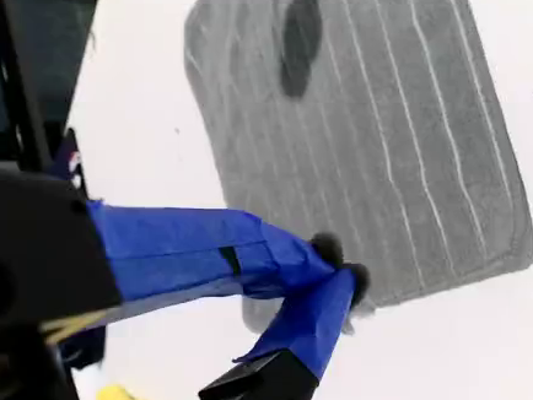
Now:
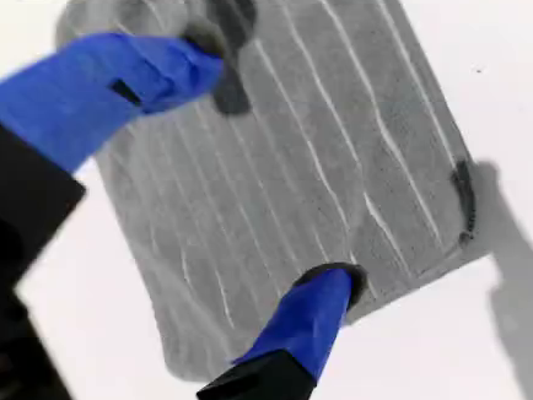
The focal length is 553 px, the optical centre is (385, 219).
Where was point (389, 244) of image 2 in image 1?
[441, 245]
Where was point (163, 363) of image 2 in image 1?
[240, 314]
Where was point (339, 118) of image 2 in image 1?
[414, 129]
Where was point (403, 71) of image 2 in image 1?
[474, 98]
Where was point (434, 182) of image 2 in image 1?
[486, 197]
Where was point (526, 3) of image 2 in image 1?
out of view
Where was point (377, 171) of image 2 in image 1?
[440, 180]
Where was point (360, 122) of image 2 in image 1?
[431, 135]
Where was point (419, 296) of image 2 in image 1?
[459, 293]
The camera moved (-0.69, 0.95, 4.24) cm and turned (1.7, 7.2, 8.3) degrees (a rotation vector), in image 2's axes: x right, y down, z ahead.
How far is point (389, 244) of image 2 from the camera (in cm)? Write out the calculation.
Match in image 1: (441, 245)
Lens distortion: small
With the camera's turn undone = (441, 245) rotated by (-1.7, -7.2, -8.3) degrees = (376, 258)
Parallax in y = 258 − 244 = 14 px
Pixels from centre = 258 − 219 = 39 px
Depth = (focal length × move down − pixels from centre × move ahead) ÷ parallax = (553 × 0.95 − 39 × 4.24) ÷ 14 = (525.35 − 165.36) ÷ 14 = 359.99 ÷ 14 = 25.7 cm
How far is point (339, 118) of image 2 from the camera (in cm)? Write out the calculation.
Match in image 1: (414, 129)
Lens distortion: small
With the camera's turn undone = (414, 129) rotated by (-1.7, -7.2, -8.3) degrees = (333, 147)
Parallax in y = 147 − 118 = 29 px
Pixels from centre = 147 − 219 = -72 px
Depth = (focal length × move down − pixels from centre × move ahead) ÷ parallax = (553 × 0.95 − (-72) × 4.24) ÷ 29 = (525.35 − (-305.28)) ÷ 29 = 830.63 ÷ 29 = 28.6 cm
